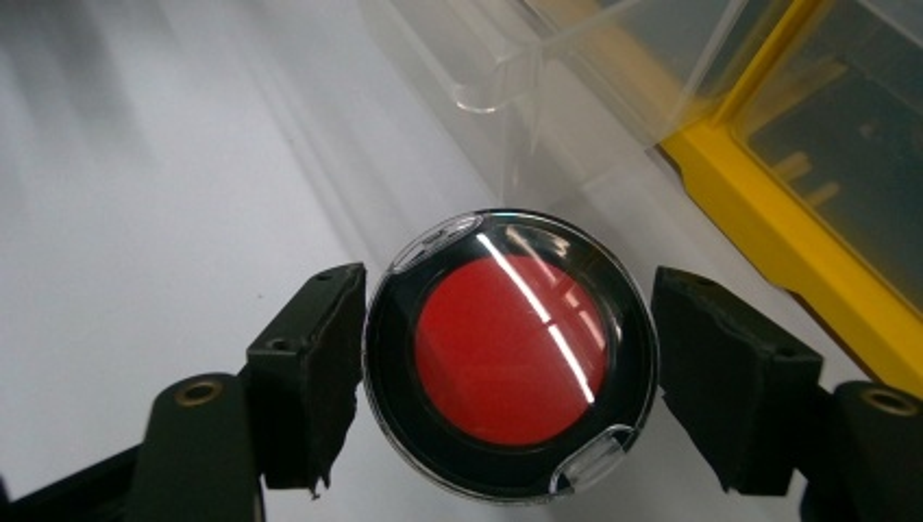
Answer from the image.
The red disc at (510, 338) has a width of 0.03 m.
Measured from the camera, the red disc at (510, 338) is 0.08 m away.
